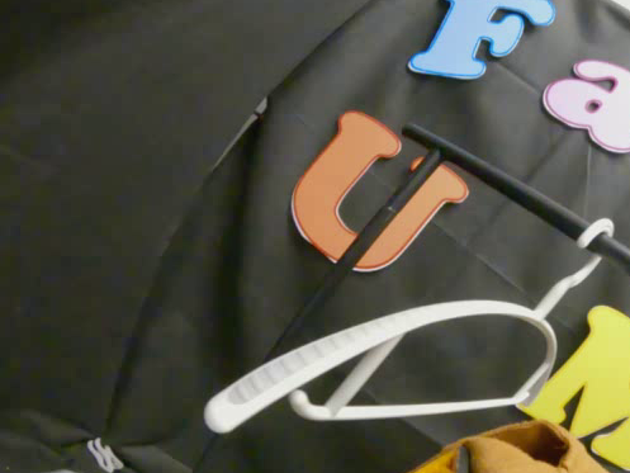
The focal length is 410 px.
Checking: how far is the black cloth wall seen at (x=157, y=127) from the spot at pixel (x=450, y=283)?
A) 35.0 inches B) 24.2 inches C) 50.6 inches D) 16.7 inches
B
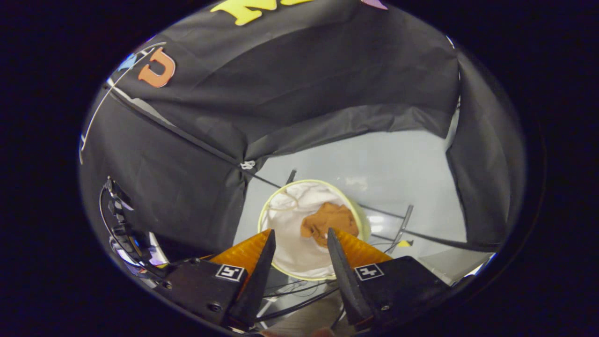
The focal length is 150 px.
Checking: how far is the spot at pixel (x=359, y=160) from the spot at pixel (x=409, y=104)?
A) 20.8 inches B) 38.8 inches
A
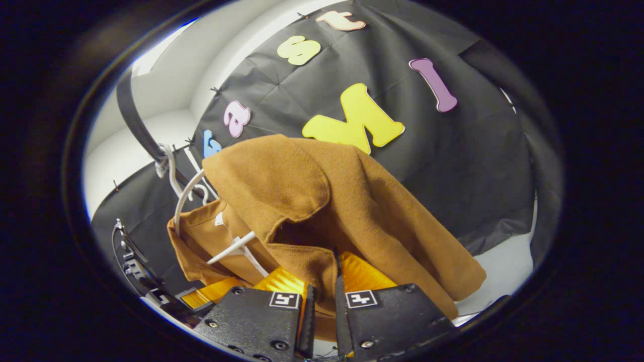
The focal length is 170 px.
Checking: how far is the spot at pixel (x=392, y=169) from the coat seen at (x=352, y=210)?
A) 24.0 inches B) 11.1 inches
A
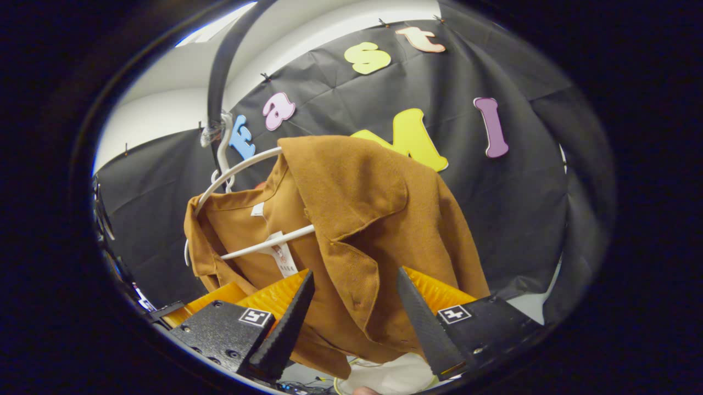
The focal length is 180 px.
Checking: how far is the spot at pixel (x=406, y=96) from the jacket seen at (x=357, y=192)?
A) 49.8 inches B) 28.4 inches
B
